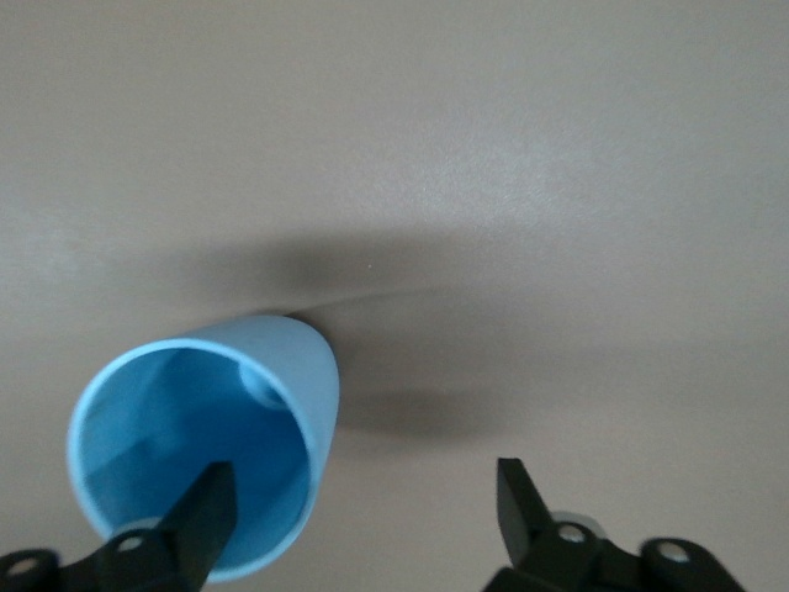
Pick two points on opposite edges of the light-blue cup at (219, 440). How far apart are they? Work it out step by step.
Actual size ~ 8.1 cm
Edge pixels: (77, 402), (324, 469)
Size in the image = sqrt((324 - 77)**2 + (469 - 402)**2) = 256 px
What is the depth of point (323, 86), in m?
0.24
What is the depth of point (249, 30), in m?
0.23
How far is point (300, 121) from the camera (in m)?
0.24
